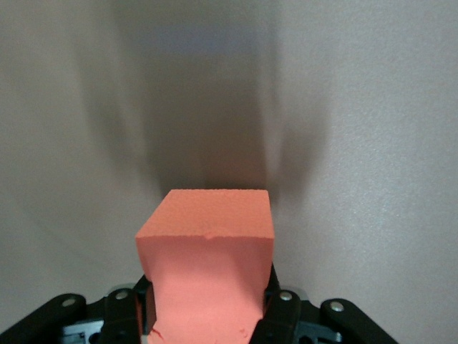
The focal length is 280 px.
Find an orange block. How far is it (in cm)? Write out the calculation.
Position in the image: (205, 243)
Opposite edges: (142, 266), (270, 266)
Apparent span = 270 - 142 = 128 px
Physical span ≈ 5.6 cm
Depth = focal length × physical span / apparent span = 280 × 5.6 / 128 = 12.2 cm
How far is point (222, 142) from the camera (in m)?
0.17
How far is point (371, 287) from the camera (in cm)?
17.8
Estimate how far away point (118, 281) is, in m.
0.23
